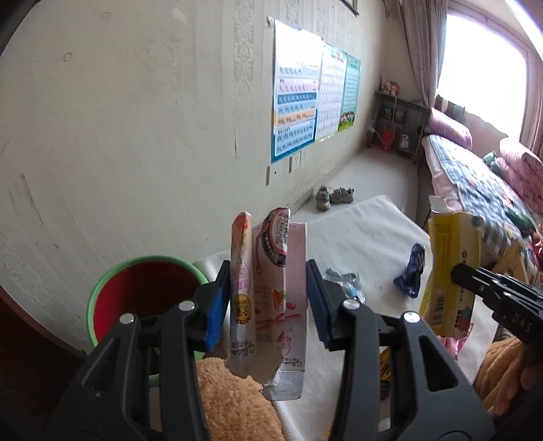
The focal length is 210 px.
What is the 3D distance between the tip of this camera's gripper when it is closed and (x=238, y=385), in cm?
15.4

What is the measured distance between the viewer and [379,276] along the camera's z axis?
35.9 cm

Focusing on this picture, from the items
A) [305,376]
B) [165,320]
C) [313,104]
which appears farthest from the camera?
[313,104]

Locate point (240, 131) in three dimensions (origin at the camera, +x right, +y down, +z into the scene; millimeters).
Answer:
(-94, -264, 631)

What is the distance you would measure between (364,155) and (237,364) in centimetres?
233.6

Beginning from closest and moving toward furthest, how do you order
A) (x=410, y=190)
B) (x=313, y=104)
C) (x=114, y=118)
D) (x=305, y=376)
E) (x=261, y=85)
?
1. (x=305, y=376)
2. (x=114, y=118)
3. (x=261, y=85)
4. (x=313, y=104)
5. (x=410, y=190)

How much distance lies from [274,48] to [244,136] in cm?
34.5

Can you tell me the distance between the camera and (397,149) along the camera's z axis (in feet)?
7.234

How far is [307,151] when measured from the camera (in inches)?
42.58

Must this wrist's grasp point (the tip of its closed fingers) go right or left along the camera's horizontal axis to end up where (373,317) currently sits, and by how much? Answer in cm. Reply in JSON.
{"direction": "right", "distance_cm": 4.0}

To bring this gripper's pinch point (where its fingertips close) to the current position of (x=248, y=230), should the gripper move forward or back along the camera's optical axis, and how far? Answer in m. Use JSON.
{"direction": "back", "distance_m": 0.024}

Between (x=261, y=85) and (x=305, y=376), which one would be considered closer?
(x=305, y=376)

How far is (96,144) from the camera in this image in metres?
0.294

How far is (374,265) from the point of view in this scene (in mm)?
382

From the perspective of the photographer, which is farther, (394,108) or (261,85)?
(394,108)

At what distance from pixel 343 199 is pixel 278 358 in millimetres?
1310

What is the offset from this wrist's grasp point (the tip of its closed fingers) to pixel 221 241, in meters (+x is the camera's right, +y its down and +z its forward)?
(-0.185, 0.071, 0.657)

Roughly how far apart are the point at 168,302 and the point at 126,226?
21.5 centimetres

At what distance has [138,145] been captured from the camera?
14.98 inches

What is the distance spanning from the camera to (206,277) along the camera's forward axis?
34.4 cm

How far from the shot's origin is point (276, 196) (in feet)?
3.286

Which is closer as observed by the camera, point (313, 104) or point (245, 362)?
point (245, 362)

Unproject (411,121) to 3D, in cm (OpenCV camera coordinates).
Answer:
(180.4, -118.5, 202.9)

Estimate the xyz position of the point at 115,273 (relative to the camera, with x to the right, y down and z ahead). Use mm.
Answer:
(-293, 114, 305)

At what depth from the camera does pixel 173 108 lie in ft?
1.349

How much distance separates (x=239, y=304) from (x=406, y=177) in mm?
2157

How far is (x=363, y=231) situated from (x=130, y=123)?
58.0 centimetres
